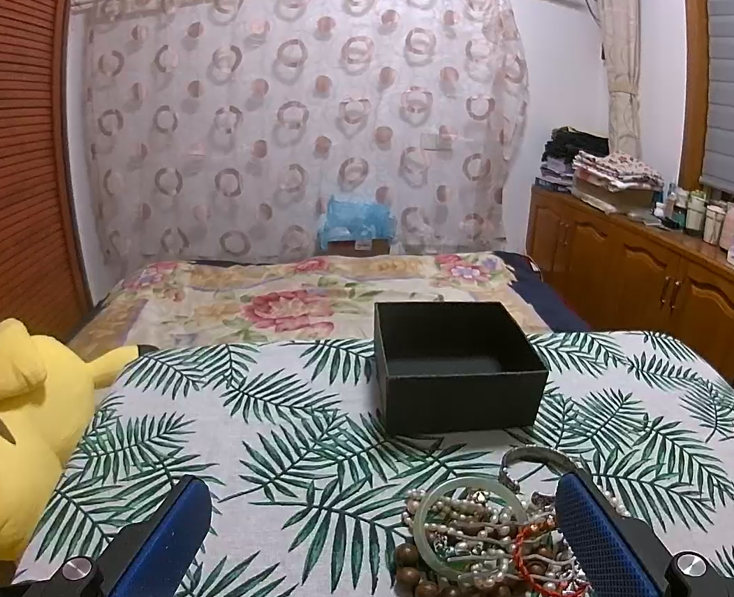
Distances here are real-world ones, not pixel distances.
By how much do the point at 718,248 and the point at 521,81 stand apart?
1323mm

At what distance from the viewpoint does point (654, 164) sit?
174.4 centimetres

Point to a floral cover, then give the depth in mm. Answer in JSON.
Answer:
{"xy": [316, 293], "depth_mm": 1323}

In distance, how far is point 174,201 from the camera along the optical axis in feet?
6.64

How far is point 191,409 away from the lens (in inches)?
13.79

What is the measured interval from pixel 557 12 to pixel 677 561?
105.28 inches

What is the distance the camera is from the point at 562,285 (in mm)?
2013

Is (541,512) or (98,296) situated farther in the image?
(98,296)

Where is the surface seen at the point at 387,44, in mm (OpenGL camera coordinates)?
(90, 1287, -1895)

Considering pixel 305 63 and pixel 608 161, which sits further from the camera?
pixel 305 63

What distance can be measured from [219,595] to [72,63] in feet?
8.22

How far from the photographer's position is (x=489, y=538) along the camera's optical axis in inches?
8.55

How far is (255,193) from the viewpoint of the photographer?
6.830 feet

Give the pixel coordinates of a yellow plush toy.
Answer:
(1, 433)

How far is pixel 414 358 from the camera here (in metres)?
0.42

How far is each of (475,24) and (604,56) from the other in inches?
28.71

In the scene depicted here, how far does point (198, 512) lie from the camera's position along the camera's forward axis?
9.7 centimetres

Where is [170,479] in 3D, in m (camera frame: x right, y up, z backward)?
(-0.147, -0.129, -0.273)

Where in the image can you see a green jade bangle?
(466,527)
